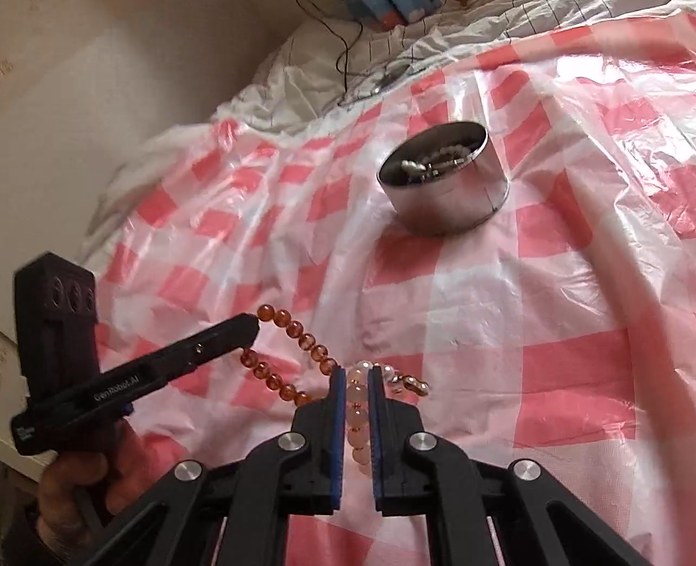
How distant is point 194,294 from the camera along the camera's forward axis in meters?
0.392

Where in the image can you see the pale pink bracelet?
(358, 421)

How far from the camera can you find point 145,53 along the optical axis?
67.6 centimetres

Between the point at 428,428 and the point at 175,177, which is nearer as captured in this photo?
the point at 428,428

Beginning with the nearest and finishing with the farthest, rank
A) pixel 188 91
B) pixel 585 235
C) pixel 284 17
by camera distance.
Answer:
pixel 585 235 < pixel 188 91 < pixel 284 17

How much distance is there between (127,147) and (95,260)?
0.434m

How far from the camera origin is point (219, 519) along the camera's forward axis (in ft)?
0.194

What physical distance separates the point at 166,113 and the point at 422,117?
762 mm

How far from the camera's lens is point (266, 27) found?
3.205ft

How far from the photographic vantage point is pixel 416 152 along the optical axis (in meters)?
0.281

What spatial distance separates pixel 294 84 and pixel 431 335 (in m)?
0.750

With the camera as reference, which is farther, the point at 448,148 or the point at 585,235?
the point at 448,148

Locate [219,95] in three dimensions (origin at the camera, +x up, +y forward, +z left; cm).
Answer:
(58.9, 86.9, 40.4)

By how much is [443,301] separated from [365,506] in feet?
0.412

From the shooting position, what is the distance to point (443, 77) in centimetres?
39.4

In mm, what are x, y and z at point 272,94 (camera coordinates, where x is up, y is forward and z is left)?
(443, 680, 178)

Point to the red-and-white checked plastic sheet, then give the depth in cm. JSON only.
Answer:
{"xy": [572, 367], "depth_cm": 12.6}

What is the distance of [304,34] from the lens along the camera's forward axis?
739mm

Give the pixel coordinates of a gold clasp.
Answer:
(410,384)

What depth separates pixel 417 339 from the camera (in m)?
0.195
